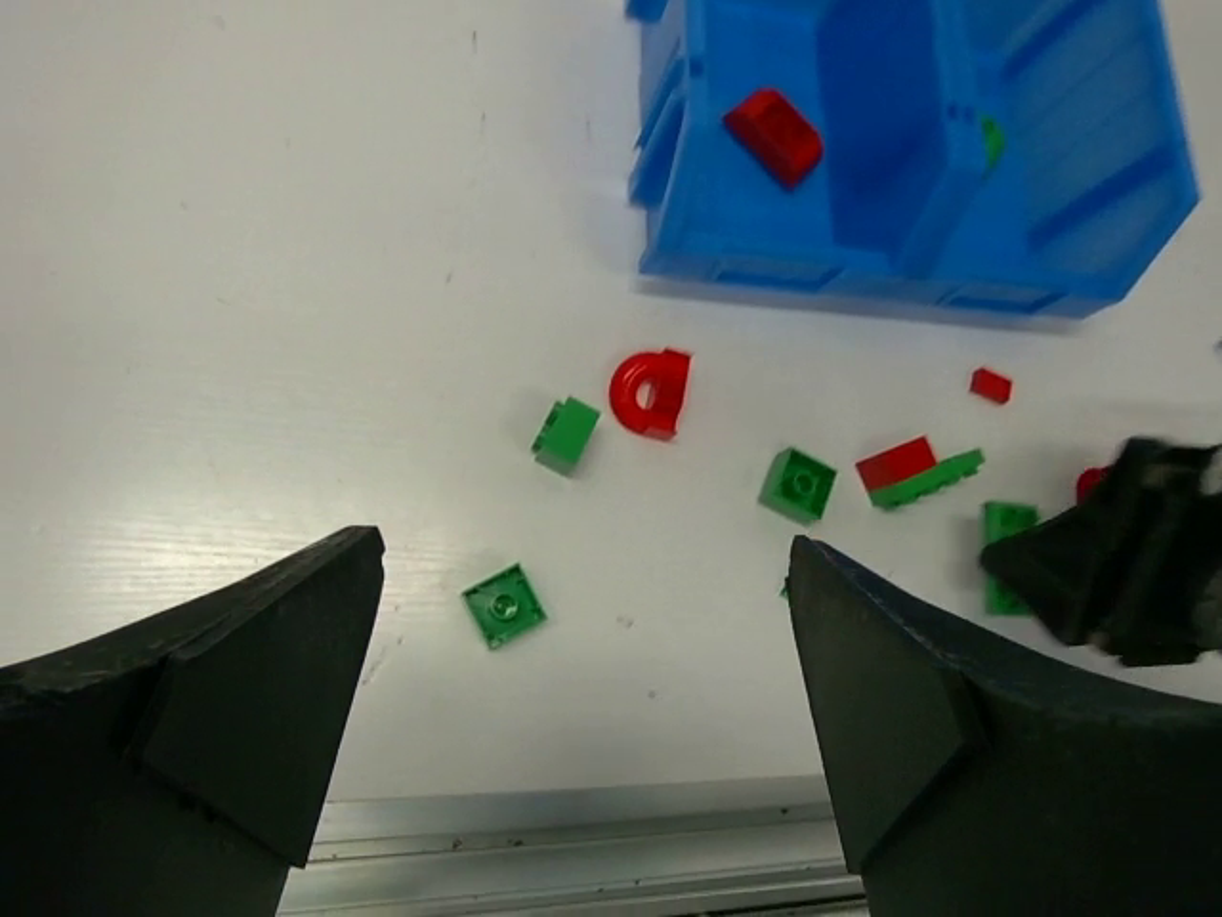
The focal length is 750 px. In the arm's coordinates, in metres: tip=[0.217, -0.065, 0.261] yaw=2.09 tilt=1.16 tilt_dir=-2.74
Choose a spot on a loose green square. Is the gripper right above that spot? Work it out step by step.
Loose green square: at (505, 606)
Where the gripper would land: (477, 618)
Error right in the picture ≈ 0.014 m
Error up in the picture ≈ 0.007 m
Picture right, in the arm's axes = (cos(yaw), sin(yaw)) = (cos(2.09), sin(2.09)) = (-0.496, 0.868)
Picture up, in the arm's axes = (-sin(yaw), cos(yaw)) = (-0.868, -0.496)
Move = error right × picture right + error up × picture up = 0.014 × (-0.496, 0.868) + 0.007 × (-0.868, -0.496) = (-0.013, 0.009) m
New position = tip + move = (0.217, -0.065) + (-0.013, 0.009) = (0.204, -0.056) m
Length of the move = √((-0.013)² + 0.009²) = 0.016 m
Lined up (within 0.02 m)? 0.016 < 0.02, so yes
